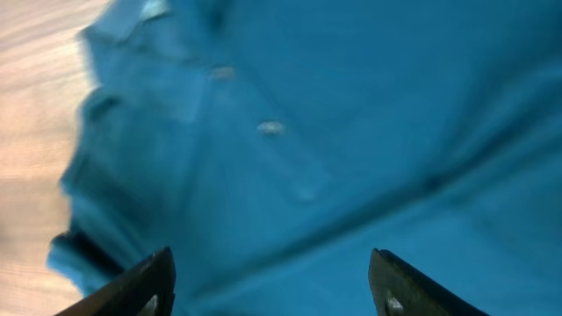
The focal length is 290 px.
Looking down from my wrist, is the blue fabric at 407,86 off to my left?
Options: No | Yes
No
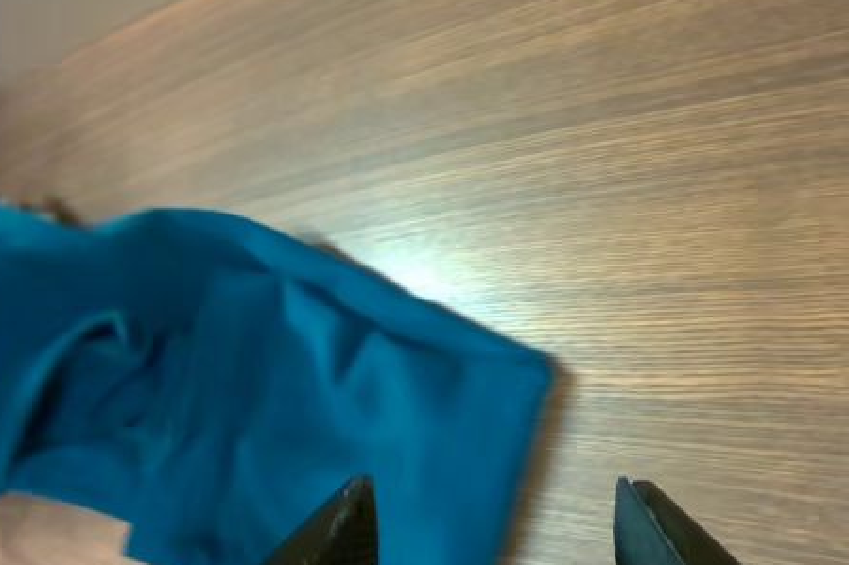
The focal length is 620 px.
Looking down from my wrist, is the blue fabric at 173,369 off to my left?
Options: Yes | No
Yes
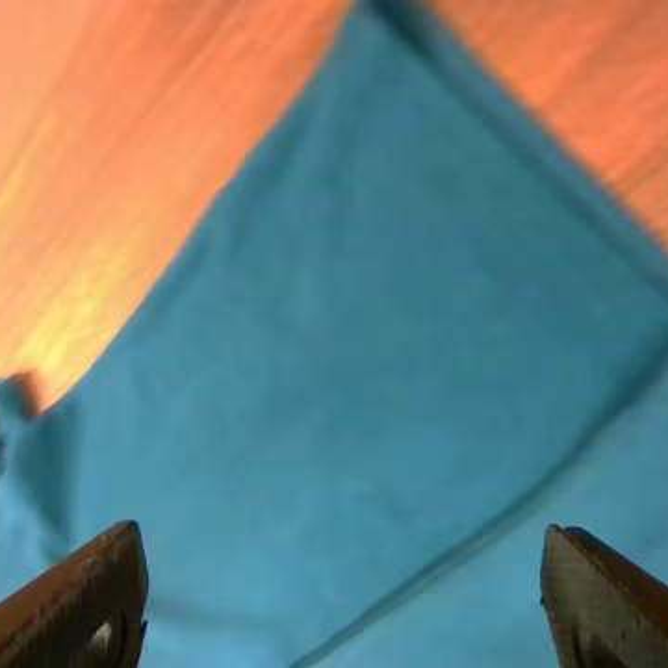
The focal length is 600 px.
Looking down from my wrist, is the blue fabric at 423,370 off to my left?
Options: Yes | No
No
